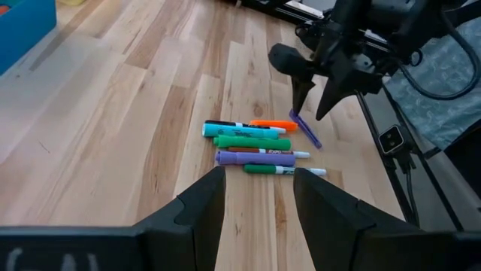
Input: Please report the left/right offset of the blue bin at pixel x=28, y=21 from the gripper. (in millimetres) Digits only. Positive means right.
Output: -308
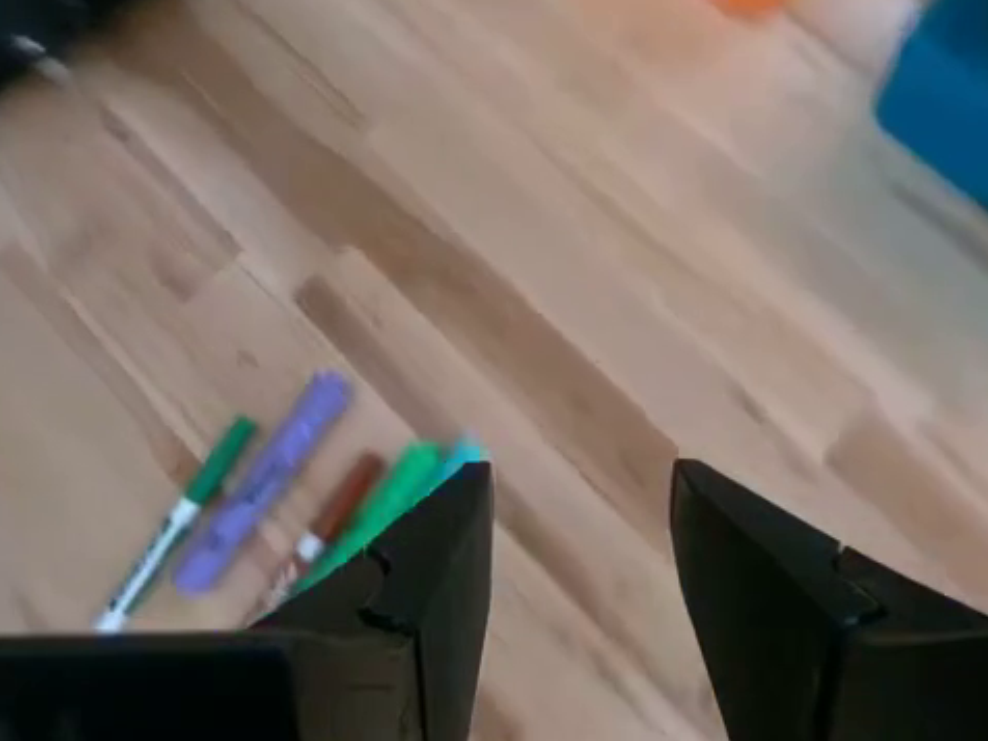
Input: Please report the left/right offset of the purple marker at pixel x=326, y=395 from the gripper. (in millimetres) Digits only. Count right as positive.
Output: -110
